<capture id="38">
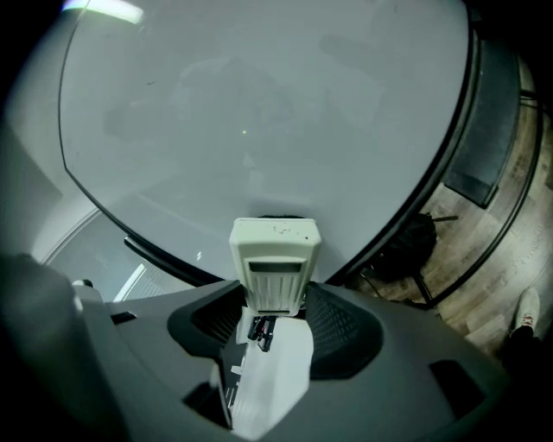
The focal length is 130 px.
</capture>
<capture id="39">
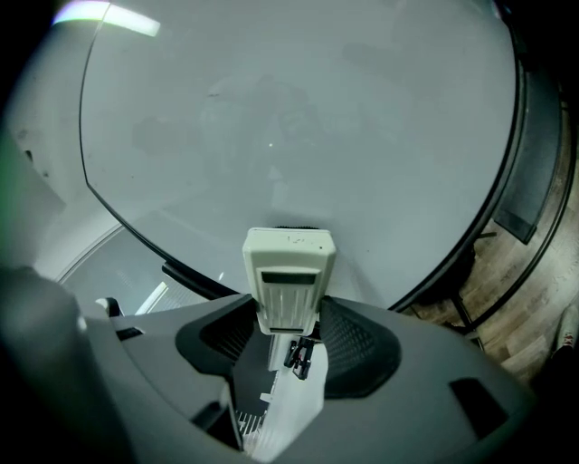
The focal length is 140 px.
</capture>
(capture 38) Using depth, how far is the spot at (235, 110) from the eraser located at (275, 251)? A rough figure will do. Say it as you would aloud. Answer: Eighty-five millimetres
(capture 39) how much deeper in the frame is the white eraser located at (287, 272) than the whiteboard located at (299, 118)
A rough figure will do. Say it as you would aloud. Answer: Twenty-two millimetres
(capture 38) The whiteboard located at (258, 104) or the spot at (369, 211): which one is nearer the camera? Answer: The whiteboard located at (258, 104)
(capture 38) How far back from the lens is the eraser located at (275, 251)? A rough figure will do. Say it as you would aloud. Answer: Seventy-one millimetres
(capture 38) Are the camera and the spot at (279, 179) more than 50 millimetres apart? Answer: Yes
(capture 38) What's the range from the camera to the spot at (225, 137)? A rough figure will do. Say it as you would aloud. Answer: Seventy-one millimetres
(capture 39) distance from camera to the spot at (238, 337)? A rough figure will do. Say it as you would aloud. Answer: Eighty-two millimetres
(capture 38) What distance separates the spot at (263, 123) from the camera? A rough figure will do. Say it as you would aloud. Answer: Sixty-four millimetres
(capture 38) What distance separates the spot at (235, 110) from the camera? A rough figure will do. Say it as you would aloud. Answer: Sixty-one millimetres
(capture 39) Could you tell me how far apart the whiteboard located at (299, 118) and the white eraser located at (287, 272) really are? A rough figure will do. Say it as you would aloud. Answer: Ninety-three millimetres
